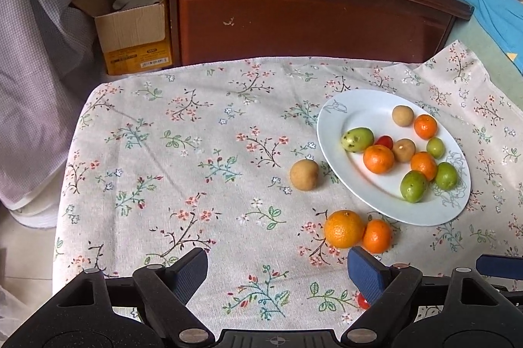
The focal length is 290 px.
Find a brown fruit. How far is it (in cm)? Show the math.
Position in the image: (403, 149)
Edges: (400, 139), (409, 162)
Apparent size = √((409 − 400)² + (162 − 139)²) = 25 px
Real size ≈ 2.7 cm
Distance = focal length × real size / apparent size = 290 × 2.7 / 25 = 31.3 cm
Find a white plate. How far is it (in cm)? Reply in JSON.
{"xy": [347, 111], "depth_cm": 33.8}
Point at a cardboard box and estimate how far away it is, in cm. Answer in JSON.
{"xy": [134, 38], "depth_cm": 39.9}
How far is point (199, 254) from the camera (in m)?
0.13
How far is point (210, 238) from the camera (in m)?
0.23
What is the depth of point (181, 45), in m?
0.34
